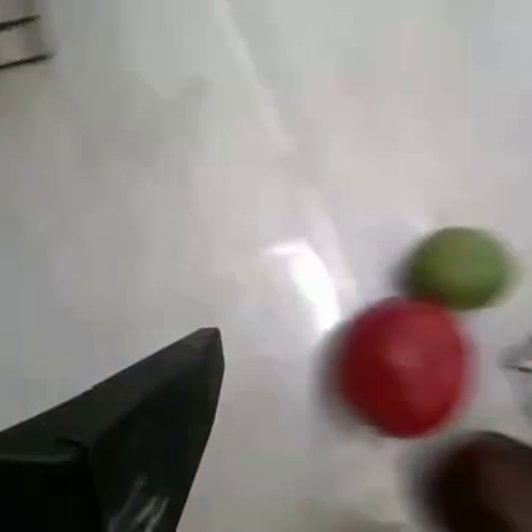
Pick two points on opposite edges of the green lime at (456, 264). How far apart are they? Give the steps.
Actual size: about 5.4 cm
Endpoints: (412, 249), (512, 285)
Size in the image = sqrt((512 - 412)^2 + (285 - 249)^2) = 106 px
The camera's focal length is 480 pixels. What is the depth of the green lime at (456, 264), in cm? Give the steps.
Depth = focal length * actual size / size in the image = 480 * 5.4 / 106 = 24.5 cm
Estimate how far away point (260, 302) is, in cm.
25.9
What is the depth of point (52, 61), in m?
0.271
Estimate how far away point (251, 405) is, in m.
0.246
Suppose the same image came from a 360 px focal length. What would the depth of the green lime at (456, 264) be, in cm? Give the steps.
Depth = focal length * actual size / size in the image = 360 * 5.4 / 106 = 18.3 cm
